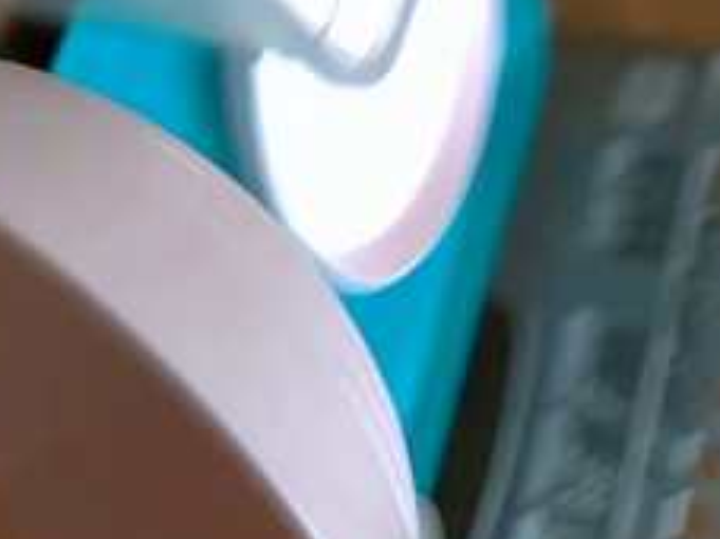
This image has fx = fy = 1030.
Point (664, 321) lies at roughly 51cm from the camera.
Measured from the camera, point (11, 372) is 13cm away.
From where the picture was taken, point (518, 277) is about 54cm away.
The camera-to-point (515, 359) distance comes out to 54cm.
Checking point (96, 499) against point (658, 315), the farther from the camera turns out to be point (658, 315).
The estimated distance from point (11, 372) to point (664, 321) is 43cm.
